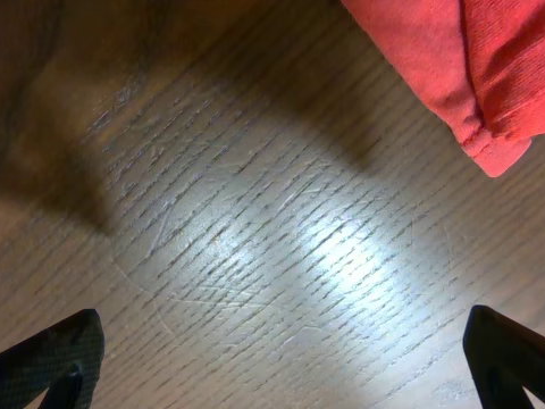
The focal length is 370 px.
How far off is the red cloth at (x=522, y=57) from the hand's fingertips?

approx 9.5 cm

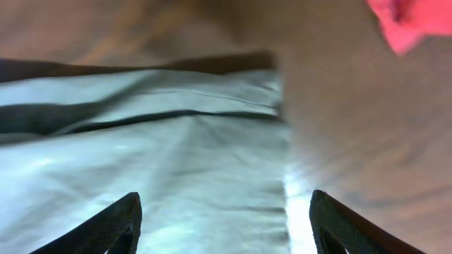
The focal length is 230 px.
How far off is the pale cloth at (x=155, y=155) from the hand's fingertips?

approx 10.0 cm

